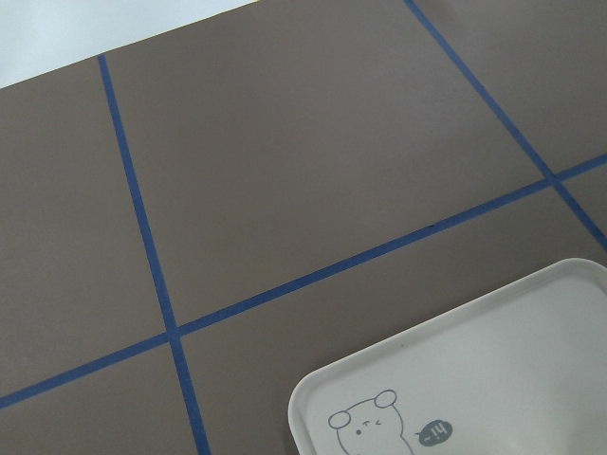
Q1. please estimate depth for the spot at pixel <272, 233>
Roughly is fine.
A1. 439mm.

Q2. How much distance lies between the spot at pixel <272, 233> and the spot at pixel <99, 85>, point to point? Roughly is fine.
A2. 311mm.

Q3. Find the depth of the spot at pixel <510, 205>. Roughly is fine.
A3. 431mm.

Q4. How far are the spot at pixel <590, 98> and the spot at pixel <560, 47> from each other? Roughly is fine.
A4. 79mm.

